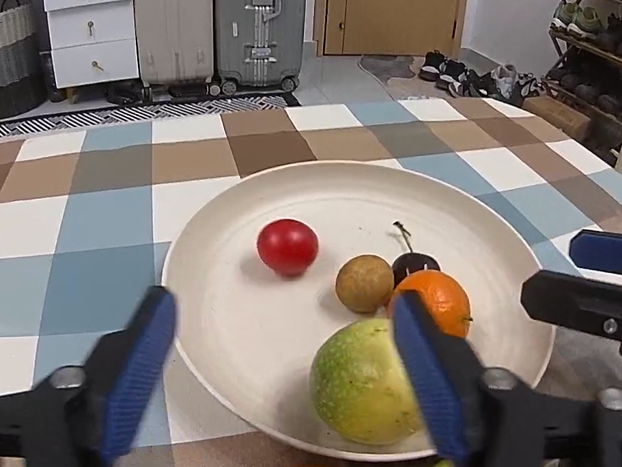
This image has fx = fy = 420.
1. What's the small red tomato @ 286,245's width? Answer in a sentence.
To grasp the small red tomato @ 286,245, the gripper must open about 3.0 cm.
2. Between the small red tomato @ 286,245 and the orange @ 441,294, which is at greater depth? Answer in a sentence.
Of the small red tomato @ 286,245 and the orange @ 441,294, the one farther from the camera is the small red tomato.
